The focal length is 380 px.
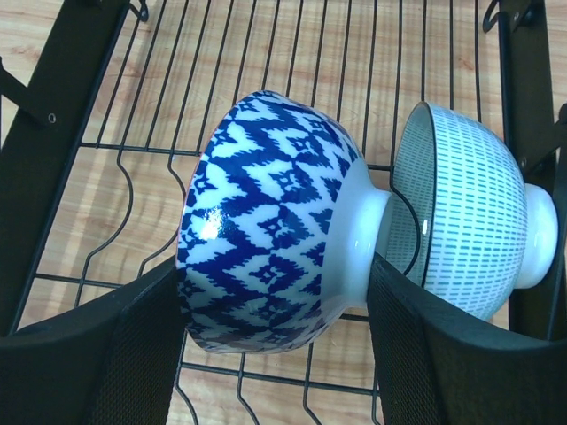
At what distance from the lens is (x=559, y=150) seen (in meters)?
0.159

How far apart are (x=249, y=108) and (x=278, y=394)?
0.169 m

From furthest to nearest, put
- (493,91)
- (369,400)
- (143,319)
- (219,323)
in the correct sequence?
(493,91) > (369,400) > (219,323) > (143,319)

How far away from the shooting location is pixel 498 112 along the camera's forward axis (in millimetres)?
256

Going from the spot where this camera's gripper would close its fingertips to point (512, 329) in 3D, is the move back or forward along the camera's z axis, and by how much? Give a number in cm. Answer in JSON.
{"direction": "forward", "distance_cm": 4.1}

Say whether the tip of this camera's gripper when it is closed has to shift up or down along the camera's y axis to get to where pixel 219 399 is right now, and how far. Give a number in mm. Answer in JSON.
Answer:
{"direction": "down", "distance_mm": 91}

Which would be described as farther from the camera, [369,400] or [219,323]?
[369,400]

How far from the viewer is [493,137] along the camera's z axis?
0.149 m

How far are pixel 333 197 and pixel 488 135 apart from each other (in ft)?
0.248

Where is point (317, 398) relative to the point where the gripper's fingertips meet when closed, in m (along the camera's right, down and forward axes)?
(0.021, 0.088, 0.067)

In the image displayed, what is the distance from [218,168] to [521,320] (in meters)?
0.164

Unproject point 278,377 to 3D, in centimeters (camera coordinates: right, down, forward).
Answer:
(-0.3, 9.5, 22.0)

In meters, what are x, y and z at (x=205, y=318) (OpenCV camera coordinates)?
(-0.024, 0.033, 0.119)

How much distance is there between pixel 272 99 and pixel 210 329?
80 millimetres

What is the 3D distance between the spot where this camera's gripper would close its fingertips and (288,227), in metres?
0.040

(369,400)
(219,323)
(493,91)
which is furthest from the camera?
(493,91)

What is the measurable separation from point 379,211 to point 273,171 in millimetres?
43

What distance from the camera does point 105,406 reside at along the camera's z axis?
0.256ft

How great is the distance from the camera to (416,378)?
3.22 inches

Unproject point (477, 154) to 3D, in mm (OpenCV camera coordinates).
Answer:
(71, -21, 136)

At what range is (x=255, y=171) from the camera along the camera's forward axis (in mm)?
111

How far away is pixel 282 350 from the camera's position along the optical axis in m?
0.135

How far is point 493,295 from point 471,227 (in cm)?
2.9

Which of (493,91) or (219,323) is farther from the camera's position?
(493,91)

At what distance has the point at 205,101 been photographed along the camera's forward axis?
0.285m

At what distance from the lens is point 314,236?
0.115m
